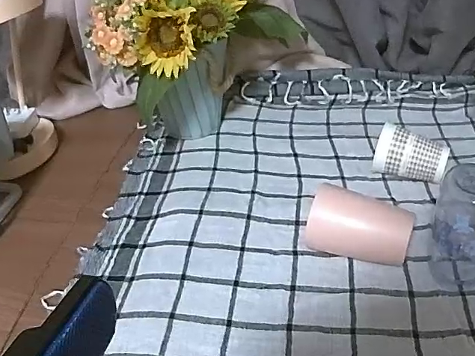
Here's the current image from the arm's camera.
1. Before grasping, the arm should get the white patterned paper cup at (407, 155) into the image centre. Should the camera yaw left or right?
right
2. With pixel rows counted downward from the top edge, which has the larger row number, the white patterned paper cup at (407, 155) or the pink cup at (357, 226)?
the pink cup
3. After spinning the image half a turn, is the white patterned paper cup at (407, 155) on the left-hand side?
yes
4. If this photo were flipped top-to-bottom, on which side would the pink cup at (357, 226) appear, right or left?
right
